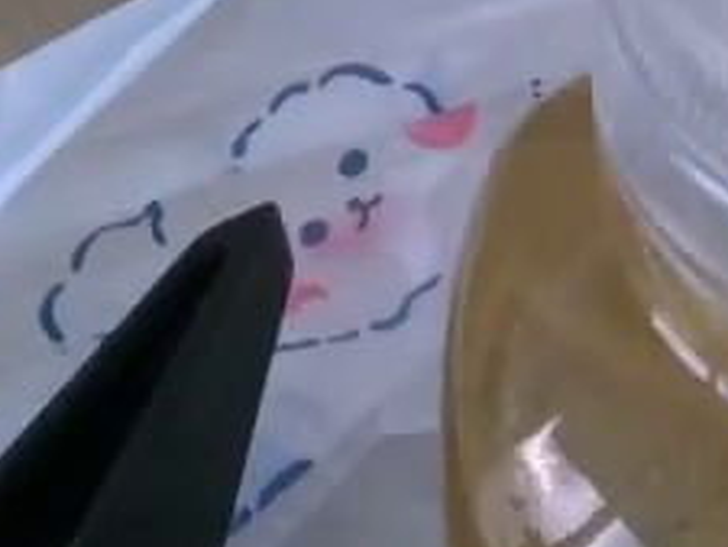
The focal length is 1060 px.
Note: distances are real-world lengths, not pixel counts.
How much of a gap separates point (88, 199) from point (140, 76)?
18mm

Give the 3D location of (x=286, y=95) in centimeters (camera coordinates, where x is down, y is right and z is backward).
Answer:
(-2.5, -1.0, -15.6)

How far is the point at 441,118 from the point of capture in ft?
0.55

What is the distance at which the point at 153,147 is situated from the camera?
15.4 cm

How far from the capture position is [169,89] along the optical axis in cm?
15.2

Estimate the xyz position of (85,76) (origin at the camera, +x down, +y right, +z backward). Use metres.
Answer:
(-0.026, -0.035, -0.150)

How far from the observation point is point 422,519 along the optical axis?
191mm

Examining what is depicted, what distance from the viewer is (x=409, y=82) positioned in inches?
6.32

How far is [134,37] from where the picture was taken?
0.15m

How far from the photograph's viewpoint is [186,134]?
15.5 cm

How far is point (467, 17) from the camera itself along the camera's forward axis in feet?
0.51

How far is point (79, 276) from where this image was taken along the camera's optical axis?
0.522 feet

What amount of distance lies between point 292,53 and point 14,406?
64 millimetres

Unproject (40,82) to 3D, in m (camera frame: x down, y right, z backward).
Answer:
(-0.025, -0.041, -0.150)

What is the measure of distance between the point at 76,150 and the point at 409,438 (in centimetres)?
8.1
